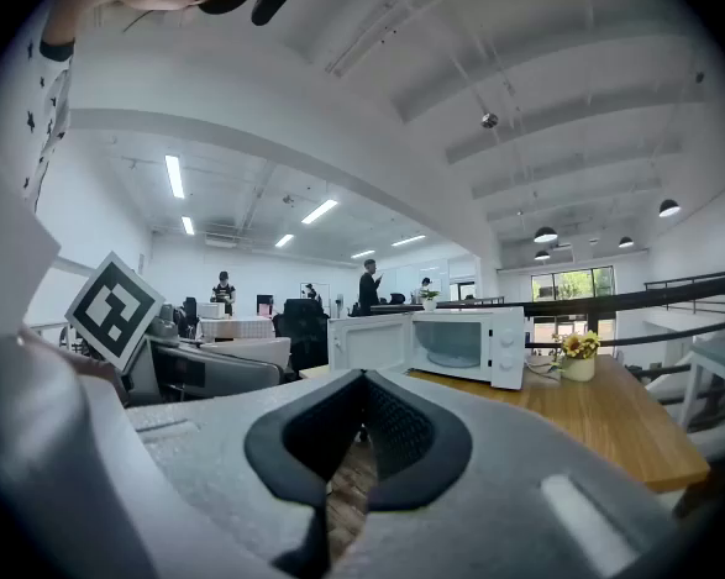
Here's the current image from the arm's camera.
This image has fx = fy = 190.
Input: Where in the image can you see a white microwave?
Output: (456, 343)
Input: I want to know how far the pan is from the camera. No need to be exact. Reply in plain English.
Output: I can't tell, because I don't see any pan.
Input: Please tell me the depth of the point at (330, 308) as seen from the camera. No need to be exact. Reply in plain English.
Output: Depth: 5.9 m.
